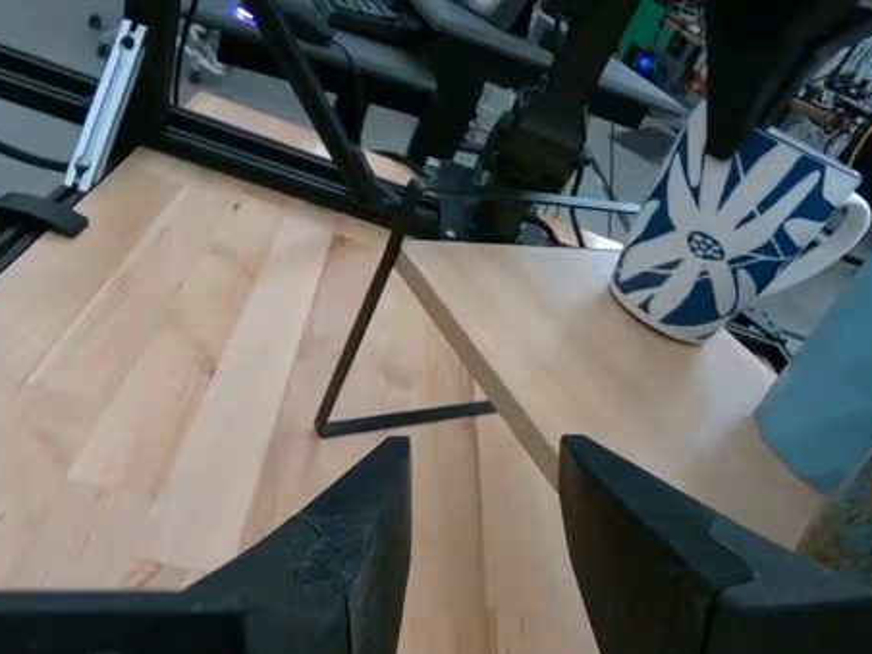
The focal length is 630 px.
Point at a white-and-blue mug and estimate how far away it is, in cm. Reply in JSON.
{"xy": [735, 215], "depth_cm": 28.3}
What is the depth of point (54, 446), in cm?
32.3
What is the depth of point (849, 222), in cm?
30.7
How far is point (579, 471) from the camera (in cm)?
9.3
